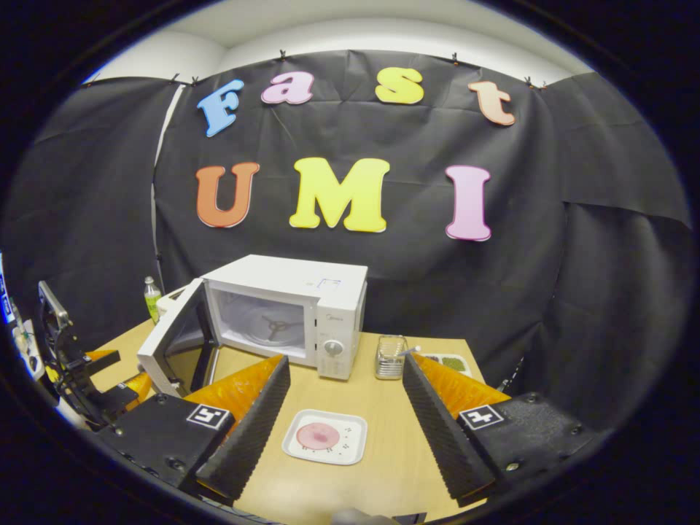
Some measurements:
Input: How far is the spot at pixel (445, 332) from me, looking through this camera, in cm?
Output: 87.0 centimetres
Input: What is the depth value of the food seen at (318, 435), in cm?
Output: 34.3 centimetres
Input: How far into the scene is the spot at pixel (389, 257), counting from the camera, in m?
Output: 0.852 metres
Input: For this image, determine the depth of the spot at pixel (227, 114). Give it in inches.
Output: 26.8 inches
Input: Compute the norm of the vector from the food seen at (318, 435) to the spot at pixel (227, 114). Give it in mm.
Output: 1225 millimetres
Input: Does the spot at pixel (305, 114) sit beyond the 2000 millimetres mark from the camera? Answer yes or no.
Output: No
